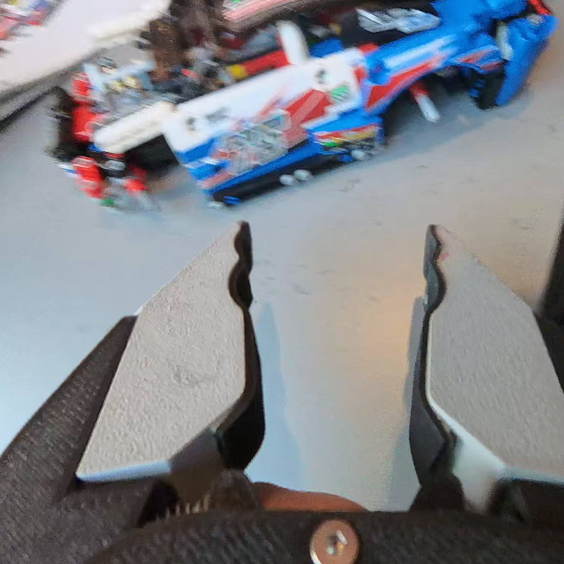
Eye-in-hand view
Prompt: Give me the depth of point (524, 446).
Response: Around 6.1 cm

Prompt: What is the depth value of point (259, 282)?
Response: Around 20.6 cm

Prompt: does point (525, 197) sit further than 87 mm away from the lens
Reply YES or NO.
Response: YES

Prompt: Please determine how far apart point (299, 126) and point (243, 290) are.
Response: Around 11.8 cm

